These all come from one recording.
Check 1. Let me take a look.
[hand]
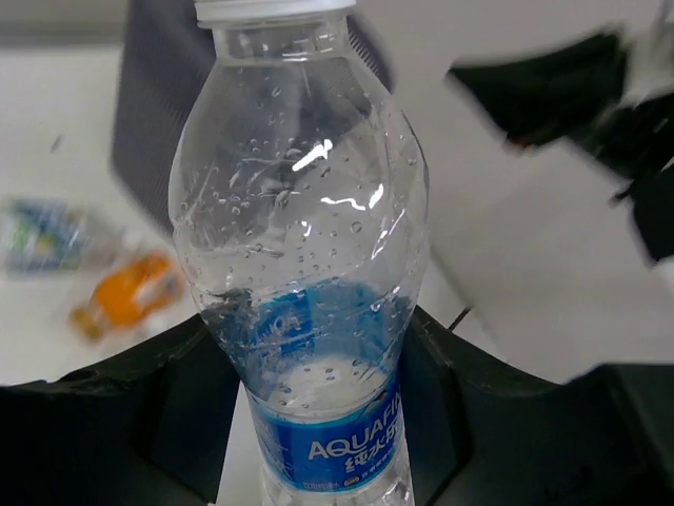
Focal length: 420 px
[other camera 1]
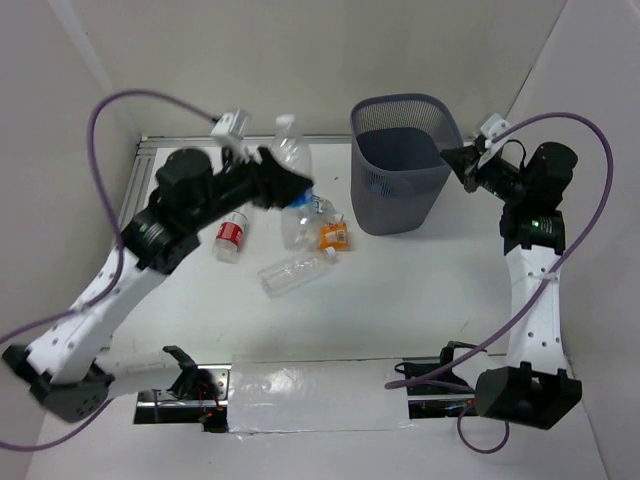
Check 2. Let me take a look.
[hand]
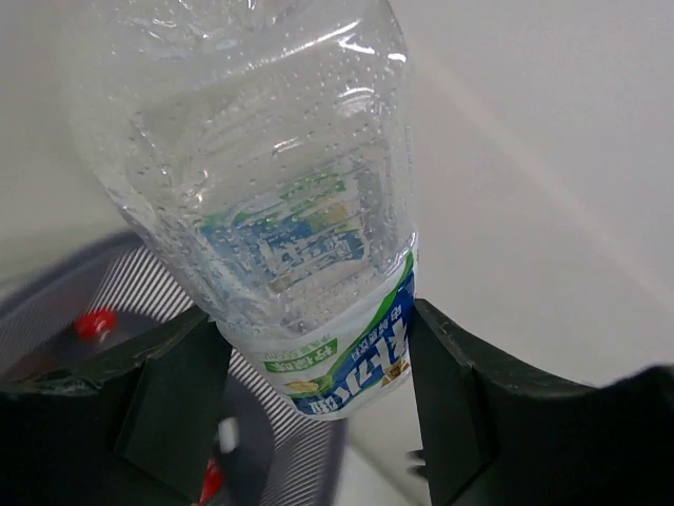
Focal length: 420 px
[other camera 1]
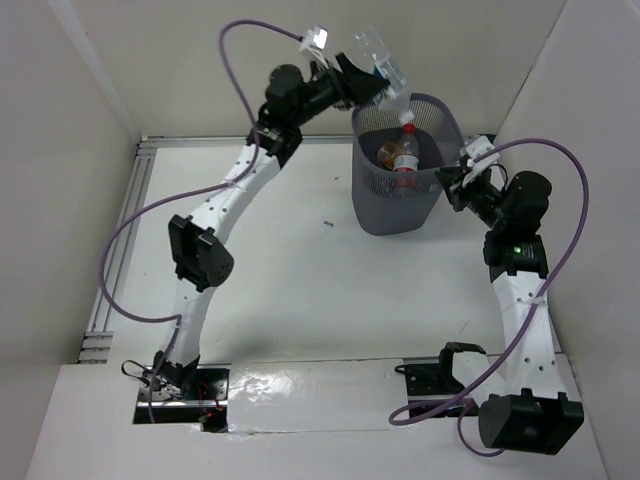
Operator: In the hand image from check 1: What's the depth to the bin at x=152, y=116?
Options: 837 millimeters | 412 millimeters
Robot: 412 millimeters
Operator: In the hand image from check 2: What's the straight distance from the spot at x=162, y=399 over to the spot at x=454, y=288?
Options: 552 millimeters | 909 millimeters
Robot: 552 millimeters
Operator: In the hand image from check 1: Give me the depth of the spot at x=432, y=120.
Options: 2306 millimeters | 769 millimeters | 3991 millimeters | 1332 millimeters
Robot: 769 millimeters
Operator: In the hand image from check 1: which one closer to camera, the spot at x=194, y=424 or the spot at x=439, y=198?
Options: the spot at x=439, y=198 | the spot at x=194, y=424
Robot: the spot at x=194, y=424
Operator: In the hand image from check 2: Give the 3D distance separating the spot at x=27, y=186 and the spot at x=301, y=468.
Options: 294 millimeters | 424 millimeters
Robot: 424 millimeters
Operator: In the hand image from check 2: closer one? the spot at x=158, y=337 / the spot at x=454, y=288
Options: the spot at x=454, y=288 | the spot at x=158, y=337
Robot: the spot at x=158, y=337
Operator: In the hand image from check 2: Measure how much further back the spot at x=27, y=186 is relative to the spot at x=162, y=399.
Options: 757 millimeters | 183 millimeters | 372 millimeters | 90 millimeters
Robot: 372 millimeters
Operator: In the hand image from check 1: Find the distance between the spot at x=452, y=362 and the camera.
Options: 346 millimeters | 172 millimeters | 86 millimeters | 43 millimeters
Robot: 86 millimeters
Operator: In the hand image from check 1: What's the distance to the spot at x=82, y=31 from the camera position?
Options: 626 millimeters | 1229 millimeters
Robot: 626 millimeters
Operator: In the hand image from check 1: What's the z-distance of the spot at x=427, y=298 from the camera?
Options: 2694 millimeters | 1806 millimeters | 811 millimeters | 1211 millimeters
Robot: 811 millimeters
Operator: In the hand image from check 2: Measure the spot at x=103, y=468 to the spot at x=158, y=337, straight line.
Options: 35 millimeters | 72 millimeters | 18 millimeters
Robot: 35 millimeters
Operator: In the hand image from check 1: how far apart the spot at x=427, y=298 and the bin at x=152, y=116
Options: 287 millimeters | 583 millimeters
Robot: 583 millimeters
